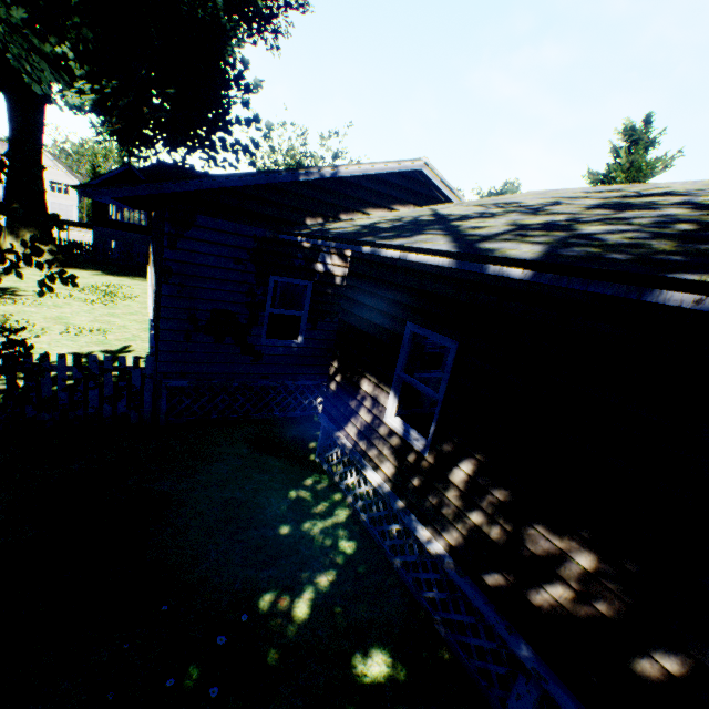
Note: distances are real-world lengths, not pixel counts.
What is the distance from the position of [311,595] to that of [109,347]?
34.9 ft

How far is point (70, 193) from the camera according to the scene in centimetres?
6412

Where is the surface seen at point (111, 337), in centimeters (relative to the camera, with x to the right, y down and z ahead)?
(-853, -60, 1243)

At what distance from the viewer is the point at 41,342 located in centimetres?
1078

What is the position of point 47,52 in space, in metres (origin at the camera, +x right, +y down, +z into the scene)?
(-14.43, -14.17, 16.64)

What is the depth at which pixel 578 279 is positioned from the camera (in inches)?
77.7

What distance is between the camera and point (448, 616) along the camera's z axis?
441cm

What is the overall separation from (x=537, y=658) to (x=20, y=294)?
2089cm

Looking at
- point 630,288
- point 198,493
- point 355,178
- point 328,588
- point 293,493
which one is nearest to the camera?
point 630,288

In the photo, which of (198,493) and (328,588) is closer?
(328,588)

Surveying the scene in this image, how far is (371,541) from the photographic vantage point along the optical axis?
18.9 feet

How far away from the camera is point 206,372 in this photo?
7.87 meters

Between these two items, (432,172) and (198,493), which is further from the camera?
(432,172)

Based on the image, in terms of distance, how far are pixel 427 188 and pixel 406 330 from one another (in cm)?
561

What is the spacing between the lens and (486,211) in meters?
5.39

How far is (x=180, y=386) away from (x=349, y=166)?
590cm

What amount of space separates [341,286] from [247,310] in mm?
2363

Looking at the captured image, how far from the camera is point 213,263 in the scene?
7.22m

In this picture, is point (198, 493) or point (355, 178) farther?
point (355, 178)

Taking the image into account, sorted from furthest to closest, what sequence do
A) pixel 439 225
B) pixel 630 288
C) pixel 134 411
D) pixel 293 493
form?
pixel 134 411
pixel 293 493
pixel 439 225
pixel 630 288

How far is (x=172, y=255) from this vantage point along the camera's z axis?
6.83m

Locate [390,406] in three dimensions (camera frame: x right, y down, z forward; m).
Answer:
(0.55, 0.79, 5.45)

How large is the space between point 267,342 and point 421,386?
4.61 m
